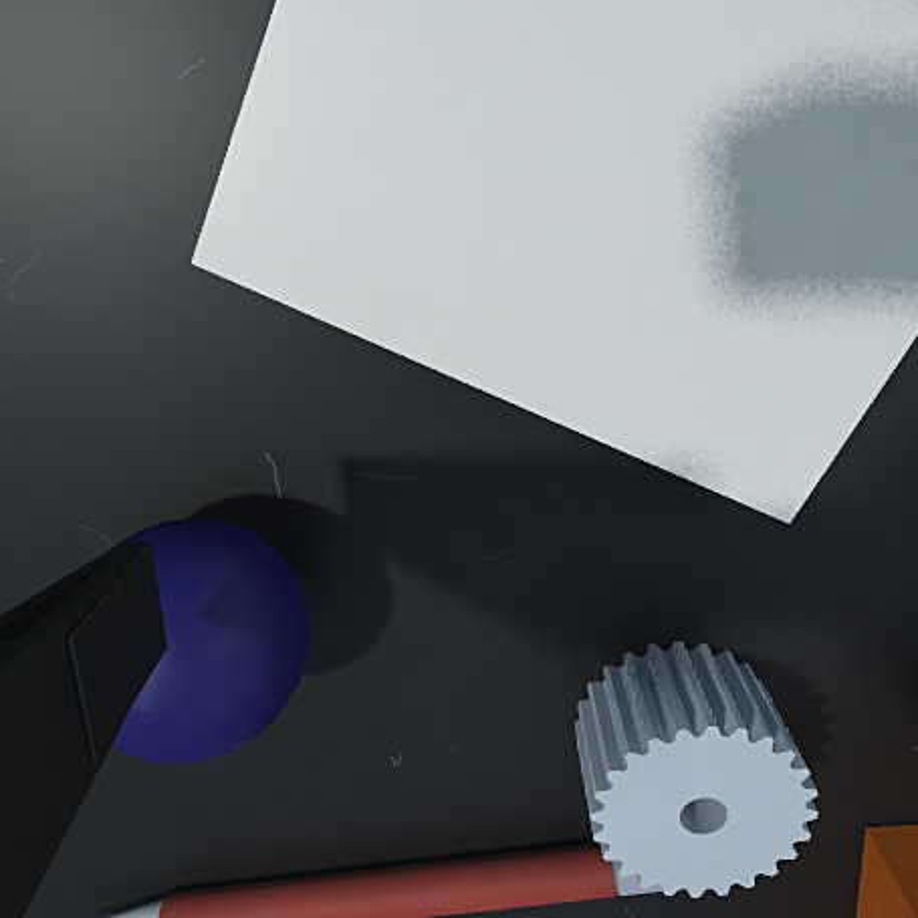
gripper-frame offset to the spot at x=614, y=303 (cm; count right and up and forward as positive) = (1.3, 3.3, 3.0)
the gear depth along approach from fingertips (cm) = 1.9
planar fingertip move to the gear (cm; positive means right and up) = (2.7, -4.2)
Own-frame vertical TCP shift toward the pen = down
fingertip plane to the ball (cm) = 0.8
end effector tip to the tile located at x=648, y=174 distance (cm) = 6.2
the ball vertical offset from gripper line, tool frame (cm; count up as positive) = -1.4
